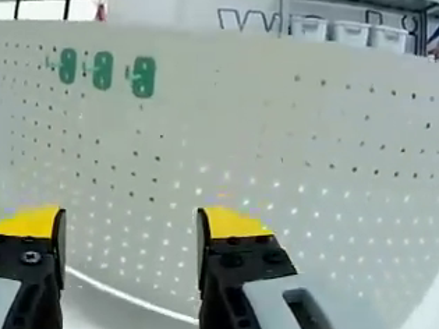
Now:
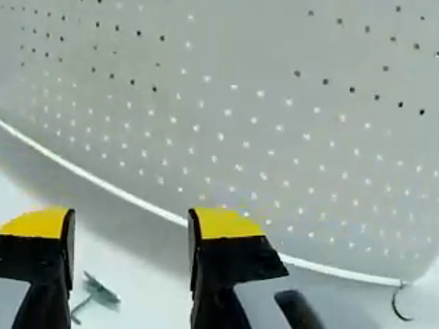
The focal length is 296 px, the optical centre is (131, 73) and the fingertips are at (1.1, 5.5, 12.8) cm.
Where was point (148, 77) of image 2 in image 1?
[145, 190]
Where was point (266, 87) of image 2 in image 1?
[254, 175]
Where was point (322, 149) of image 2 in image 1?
[308, 219]
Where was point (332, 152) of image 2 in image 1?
[317, 220]
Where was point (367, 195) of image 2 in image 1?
[352, 250]
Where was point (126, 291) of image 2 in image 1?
out of view
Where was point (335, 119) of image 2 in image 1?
[317, 193]
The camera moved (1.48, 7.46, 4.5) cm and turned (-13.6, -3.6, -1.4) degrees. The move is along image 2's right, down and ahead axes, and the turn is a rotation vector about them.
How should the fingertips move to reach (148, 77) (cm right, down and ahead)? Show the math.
Same point in image 1: (145, 190)
Lens distortion: too large to triangulate
Estimated depth ~ 29.4 cm
Right of the camera = (x - centre x) * depth / focal length = (148 - 131) * 29.4 / 296 = 1.7 cm
Down from the camera = (y - centre y) * depth / focal length = (77 - 73) * 29.4 / 296 = 0.4 cm
From the fingertips = (right, down, depth) - fingertips = (1.7, 0.4, 29.4) - (1.1, 5.5, 12.8) = (0.6, -5.1, 16.6) cm
Between the fingers? no
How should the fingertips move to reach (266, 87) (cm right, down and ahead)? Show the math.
Same point in image 1: (254, 175)
Lens distortion: too large to triangulate
Estimated depth ~ 23.3 cm
Right of the camera ~ 11.5 cm
Down from the camera ~ 1.2 cm
From the fingertips = (right, down, depth) - fingertips = (11.5, 1.2, 23.3) - (1.1, 5.5, 12.8) = (10.4, -4.3, 10.5) cm
Between the fingers? no
